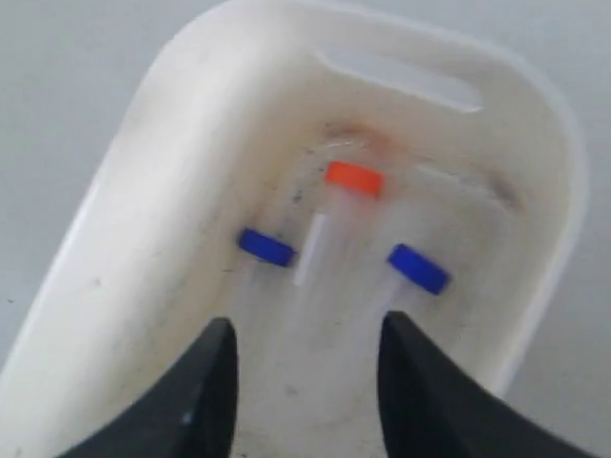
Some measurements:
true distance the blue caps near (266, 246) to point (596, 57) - 22 centimeters
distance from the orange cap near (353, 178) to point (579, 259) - 13 centimeters
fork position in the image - not in the image
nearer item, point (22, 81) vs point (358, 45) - point (358, 45)
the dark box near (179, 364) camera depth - not in view
